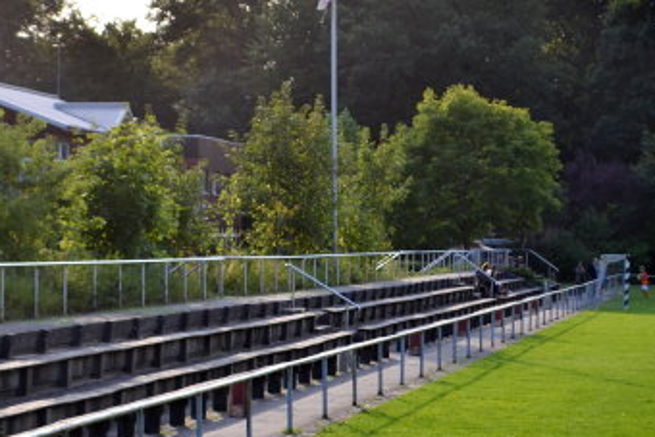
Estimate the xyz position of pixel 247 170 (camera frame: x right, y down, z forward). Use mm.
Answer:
(-2289, -1381, 39670)

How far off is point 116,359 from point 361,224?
28.4 metres

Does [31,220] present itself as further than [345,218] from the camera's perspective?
No

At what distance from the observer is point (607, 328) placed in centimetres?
3747

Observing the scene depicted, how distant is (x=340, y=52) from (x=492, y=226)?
19111 millimetres

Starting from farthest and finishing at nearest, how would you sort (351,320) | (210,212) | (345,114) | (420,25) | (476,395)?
1. (420,25)
2. (345,114)
3. (210,212)
4. (351,320)
5. (476,395)

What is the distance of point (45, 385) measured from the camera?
15.7 metres

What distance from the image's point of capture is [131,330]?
19480mm

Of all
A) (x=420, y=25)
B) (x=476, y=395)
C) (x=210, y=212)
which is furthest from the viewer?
(x=420, y=25)

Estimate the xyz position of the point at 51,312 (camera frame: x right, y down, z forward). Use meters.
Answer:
(-3.72, 1.27, 18.46)

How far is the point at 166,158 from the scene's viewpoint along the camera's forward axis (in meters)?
29.2

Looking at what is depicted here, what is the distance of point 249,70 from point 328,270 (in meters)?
47.9

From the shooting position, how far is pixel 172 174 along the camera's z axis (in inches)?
1187

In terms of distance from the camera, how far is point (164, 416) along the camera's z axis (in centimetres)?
1719

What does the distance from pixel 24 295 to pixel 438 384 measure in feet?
22.2

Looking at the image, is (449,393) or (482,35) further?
(482,35)

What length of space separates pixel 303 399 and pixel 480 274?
26406 mm

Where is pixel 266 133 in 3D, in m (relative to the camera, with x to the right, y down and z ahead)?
(-1.72, -2.40, 39.31)

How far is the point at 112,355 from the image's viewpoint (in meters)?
17.7

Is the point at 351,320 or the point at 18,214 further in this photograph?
the point at 351,320

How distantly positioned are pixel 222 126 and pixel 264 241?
39116 mm

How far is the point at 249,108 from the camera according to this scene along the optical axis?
78.9 metres

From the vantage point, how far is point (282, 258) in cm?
2873
